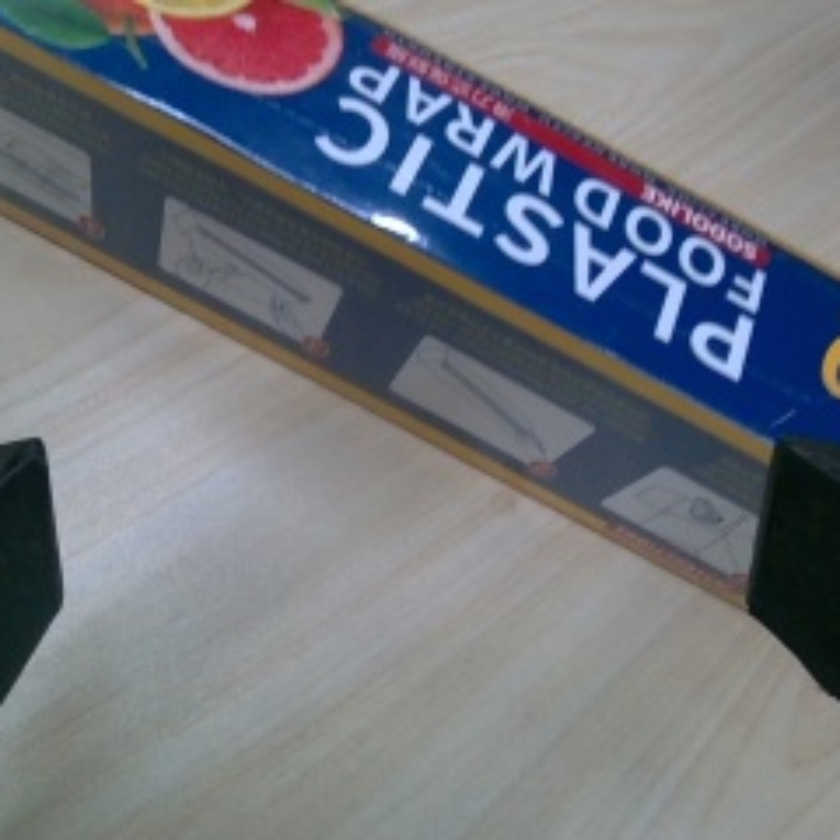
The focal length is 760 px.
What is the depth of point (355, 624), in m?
0.15
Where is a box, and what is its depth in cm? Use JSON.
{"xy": [239, 145], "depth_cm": 12.4}
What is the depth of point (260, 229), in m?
0.14
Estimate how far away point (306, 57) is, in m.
0.13
